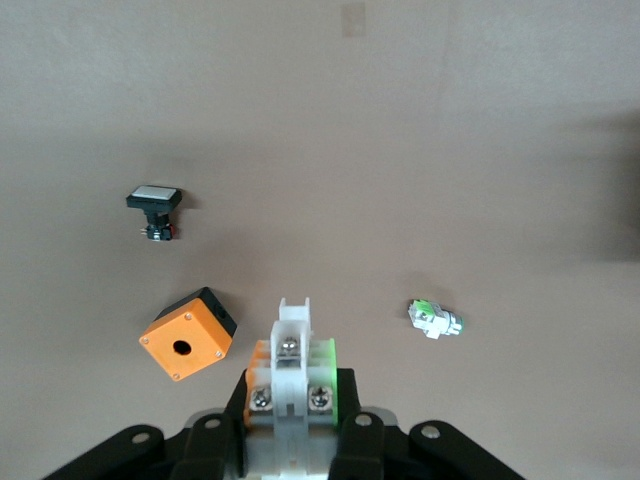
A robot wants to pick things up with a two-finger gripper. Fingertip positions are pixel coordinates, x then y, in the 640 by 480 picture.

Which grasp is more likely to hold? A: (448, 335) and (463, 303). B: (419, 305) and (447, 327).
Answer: A

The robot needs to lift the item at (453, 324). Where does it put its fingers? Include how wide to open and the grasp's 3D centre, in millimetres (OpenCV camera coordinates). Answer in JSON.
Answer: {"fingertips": [[420, 284], [443, 339]], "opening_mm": 88, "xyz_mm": [138, 86, 488]}

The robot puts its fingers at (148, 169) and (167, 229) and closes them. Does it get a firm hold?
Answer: No

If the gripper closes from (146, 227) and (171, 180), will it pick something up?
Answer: No

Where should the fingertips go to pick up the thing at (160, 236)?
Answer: [[125, 195], [189, 211]]

